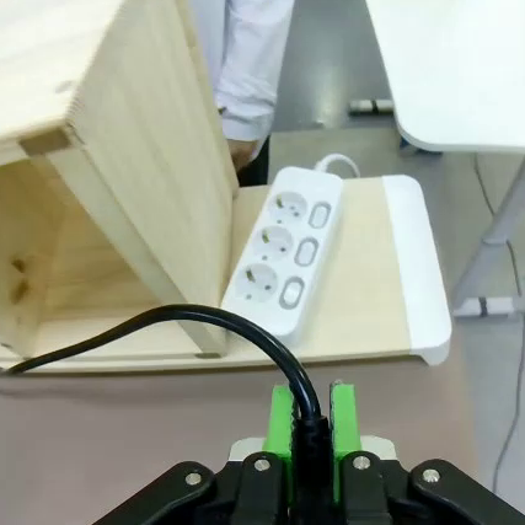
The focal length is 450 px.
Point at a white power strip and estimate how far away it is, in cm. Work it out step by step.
Position in the image: (284, 248)
Edge pixels: (249, 237), (322, 264)
Apparent span = sqrt((322 - 249)^2 + (264 - 237)^2) = 78 px
Real span: about 7.4 cm
Depth = focal length * real span / apparent span = 450 * 7.4 / 78 = 42.7 cm
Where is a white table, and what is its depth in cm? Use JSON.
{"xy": [524, 60], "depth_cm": 67.9}
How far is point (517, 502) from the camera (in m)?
1.14
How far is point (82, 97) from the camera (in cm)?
14.8
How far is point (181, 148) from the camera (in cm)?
28.4
